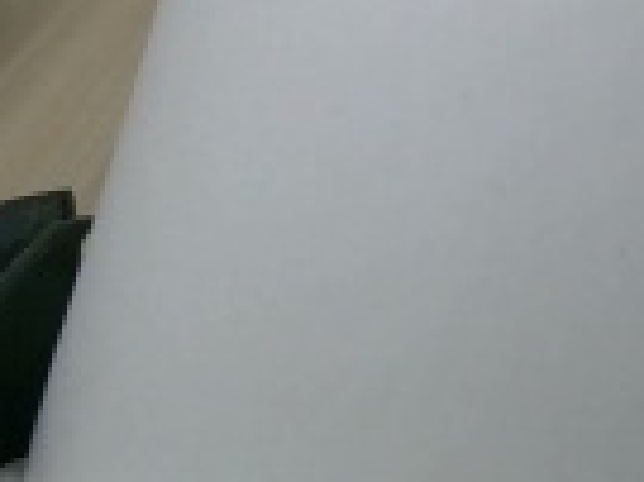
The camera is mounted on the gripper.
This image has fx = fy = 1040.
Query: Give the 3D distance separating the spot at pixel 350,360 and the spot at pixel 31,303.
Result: 2.9 centimeters.
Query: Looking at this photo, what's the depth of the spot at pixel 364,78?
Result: 6.5 centimeters.
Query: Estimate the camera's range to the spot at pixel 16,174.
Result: 25.0 centimeters.
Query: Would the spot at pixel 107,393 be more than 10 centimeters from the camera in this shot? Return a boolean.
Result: False
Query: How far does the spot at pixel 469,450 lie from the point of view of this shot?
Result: 6.1 centimeters.
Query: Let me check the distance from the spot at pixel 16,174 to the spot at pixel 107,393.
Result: 18.9 centimeters.
